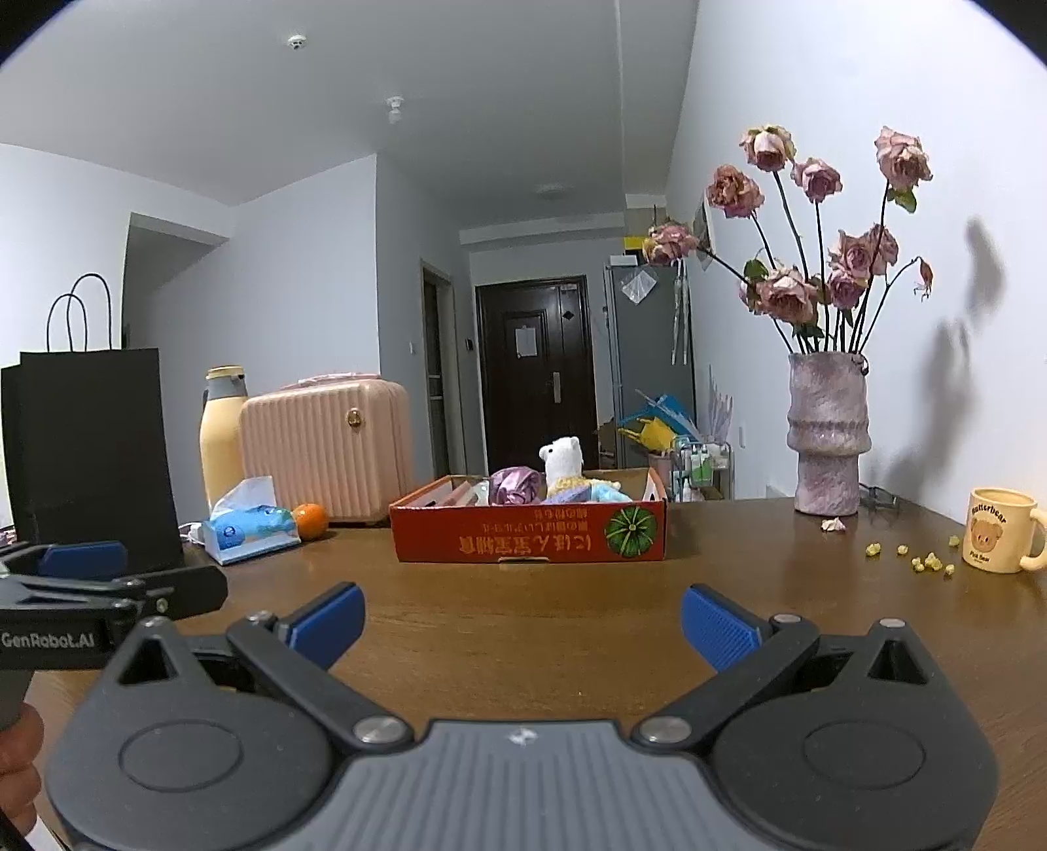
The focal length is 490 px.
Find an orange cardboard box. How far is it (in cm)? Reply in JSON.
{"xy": [583, 530], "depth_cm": 53.9}
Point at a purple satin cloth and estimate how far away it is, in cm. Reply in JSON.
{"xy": [514, 486], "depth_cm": 61.2}
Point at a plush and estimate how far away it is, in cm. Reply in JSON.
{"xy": [561, 456], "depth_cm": 71.4}
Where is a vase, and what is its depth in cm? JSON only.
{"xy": [826, 382], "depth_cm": 58.5}
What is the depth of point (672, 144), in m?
2.574
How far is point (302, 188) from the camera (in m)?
2.847
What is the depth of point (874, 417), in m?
0.784
